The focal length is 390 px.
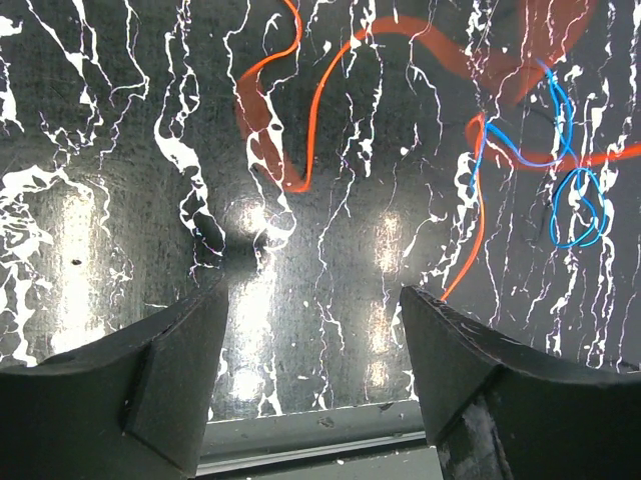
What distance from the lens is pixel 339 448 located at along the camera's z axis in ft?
1.00

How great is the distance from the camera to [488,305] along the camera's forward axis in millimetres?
333

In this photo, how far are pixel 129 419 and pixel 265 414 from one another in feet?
0.73

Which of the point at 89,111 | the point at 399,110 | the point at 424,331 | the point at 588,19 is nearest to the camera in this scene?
the point at 424,331

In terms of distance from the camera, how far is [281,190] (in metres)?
0.26

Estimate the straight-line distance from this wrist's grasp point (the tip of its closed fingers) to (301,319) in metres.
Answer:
0.13

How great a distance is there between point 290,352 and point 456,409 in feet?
0.62

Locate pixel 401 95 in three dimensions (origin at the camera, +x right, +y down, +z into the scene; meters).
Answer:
(0.058, -0.108, 0.284)

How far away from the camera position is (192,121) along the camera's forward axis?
0.24 m

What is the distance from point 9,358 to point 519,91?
0.40 metres

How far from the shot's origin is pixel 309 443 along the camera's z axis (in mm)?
294

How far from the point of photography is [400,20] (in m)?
0.28

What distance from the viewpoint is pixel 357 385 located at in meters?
0.30

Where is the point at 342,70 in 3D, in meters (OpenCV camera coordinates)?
(0.014, -0.119, 0.266)

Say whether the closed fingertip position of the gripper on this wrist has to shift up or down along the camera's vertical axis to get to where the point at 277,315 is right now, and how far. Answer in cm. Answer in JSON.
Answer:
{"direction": "down", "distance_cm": 3.0}

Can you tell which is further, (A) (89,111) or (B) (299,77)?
(B) (299,77)

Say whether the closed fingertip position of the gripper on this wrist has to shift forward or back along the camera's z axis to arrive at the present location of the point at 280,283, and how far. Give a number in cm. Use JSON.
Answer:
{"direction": "forward", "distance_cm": 11.7}

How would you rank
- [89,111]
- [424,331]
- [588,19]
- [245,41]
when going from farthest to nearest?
[588,19] → [245,41] → [89,111] → [424,331]

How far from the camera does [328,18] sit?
10.19 inches

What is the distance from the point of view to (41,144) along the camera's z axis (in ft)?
0.69

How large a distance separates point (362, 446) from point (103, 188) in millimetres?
265

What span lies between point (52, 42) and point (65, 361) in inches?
8.32

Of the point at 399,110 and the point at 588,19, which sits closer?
the point at 399,110

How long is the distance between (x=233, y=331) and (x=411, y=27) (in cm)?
24.9

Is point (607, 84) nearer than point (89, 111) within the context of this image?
No

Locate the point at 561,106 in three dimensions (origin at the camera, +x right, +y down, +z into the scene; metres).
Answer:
(0.211, -0.121, 0.340)

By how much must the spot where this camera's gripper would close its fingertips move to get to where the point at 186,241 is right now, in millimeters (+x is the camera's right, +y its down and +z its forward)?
(-82, -21, 92)
